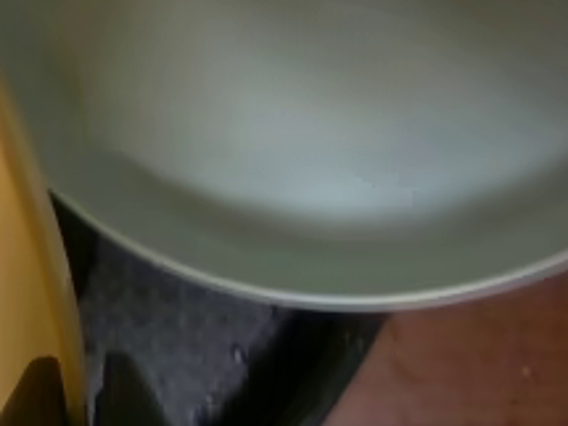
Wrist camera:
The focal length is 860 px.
what depth is the spot at <503, 133> at
(Unit: inches) Format: JSON
Answer: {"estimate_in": 7.4}
What's the depth of the spot at <133, 115> in this frame (inches)? Format: JSON
Answer: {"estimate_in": 7.9}
Need to know the nearer one: the spot at <183, 414> or the spot at <487, 213>. Format: JSON
Answer: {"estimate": "spot at <487, 213>"}
Give me the range from the camera to the spot at <122, 70>. (Unit: inches) Format: JSON
Answer: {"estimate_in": 8.0}
Checking: how far is the spot at <183, 78> from my camera right now (inches)? Format: JSON
Answer: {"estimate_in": 8.0}
What's the depth of the spot at <175, 371> in this frame (inches)? Format: JSON
Answer: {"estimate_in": 8.6}
How far are the spot at <175, 371> and the spot at <487, 213> from each other (inches)? Format: JSON
Answer: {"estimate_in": 3.3}
What is the Euclidean distance between the spot at <503, 133> and the spot at <183, 78> (inches)? Format: JSON
Answer: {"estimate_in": 2.8}
